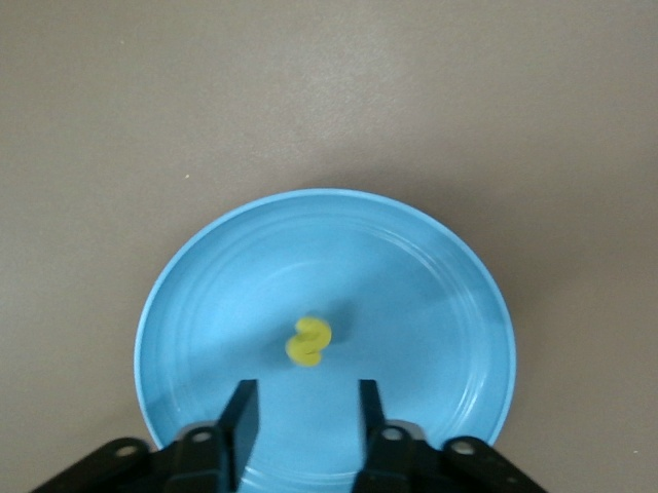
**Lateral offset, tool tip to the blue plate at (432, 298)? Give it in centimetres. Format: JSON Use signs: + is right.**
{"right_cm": 6.4}

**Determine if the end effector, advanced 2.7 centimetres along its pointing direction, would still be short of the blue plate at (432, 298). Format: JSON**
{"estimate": true}

